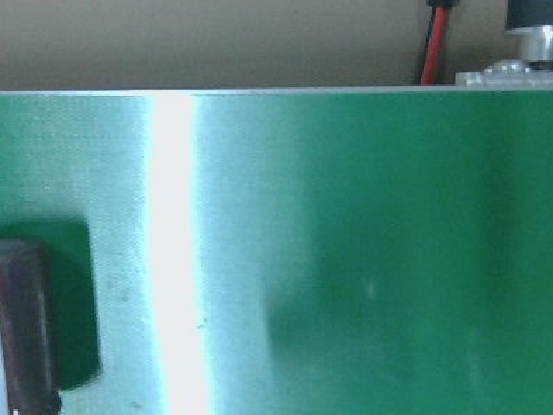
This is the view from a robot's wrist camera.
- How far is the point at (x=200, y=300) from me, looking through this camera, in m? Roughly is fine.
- 0.19 m
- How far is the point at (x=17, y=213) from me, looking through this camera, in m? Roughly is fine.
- 0.20 m
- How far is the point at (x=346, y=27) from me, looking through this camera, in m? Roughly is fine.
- 0.23 m
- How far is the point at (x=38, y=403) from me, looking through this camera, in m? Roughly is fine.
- 0.19 m
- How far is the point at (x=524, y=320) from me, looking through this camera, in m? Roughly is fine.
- 0.16 m
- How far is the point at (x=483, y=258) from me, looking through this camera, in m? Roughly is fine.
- 0.16 m
